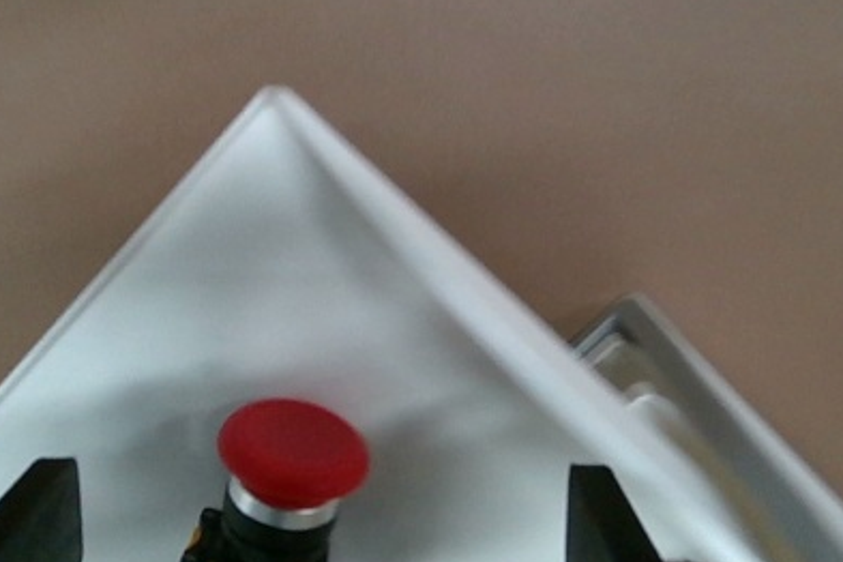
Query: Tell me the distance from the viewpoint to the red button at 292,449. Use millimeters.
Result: Close to 204 mm.
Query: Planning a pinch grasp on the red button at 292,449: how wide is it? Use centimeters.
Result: Looks like 3.6 cm.
